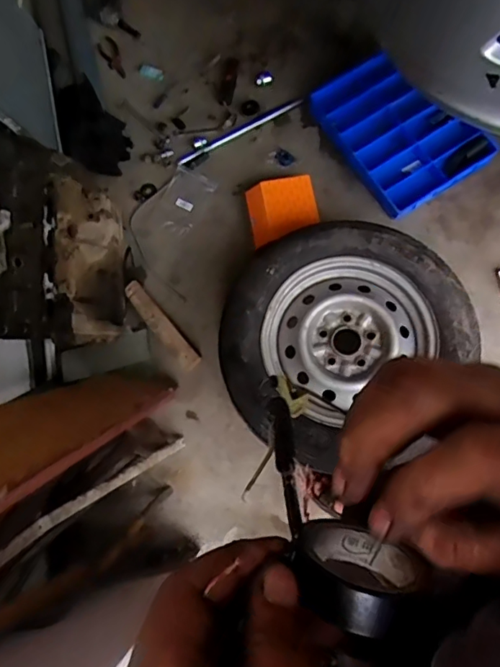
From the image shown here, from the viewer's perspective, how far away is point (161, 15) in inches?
61.50

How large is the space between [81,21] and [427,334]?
141.1 centimetres

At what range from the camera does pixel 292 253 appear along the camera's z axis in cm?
119.8

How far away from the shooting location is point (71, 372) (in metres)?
1.36

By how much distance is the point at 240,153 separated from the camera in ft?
4.91

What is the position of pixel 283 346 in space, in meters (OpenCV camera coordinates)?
(0.078, 0.029, 1.213)

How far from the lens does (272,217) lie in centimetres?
144.3

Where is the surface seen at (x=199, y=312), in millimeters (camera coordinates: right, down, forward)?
(-138, -56, 1415)

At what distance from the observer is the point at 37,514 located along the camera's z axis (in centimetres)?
113.3

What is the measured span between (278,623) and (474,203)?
1435mm

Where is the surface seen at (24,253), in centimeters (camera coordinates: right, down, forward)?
(-41.8, -14.7, 96.7)

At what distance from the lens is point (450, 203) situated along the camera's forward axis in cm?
138.3

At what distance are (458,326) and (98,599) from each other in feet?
3.10

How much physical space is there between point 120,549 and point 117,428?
32.0 cm

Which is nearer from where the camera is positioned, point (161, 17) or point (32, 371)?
point (32, 371)

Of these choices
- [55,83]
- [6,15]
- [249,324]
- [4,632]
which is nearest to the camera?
[4,632]

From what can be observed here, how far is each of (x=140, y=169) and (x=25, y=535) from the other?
103.2 cm

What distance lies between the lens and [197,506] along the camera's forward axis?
1.32m

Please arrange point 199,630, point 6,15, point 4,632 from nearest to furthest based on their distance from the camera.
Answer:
1. point 199,630
2. point 4,632
3. point 6,15

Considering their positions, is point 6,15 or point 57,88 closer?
point 6,15

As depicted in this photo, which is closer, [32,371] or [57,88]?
[32,371]

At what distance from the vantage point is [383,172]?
1.48m

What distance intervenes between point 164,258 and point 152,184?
226 mm
